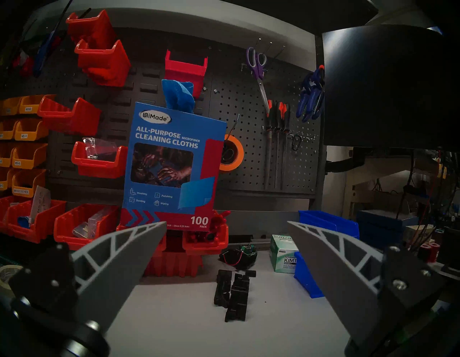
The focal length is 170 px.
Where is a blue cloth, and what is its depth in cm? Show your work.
Location: (178, 92)
Edge pixels: (164, 94), (193, 98)
Size in the image = √((193 - 164)² + (98 - 94)²) = 29 px
True size ≈ 6.1 cm
Distance from the camera = focal length · true size / size in the image = 170 · 6.1 / 29 = 35.8 cm
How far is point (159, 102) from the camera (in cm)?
51.5
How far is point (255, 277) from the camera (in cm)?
45.8
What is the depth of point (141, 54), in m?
0.491
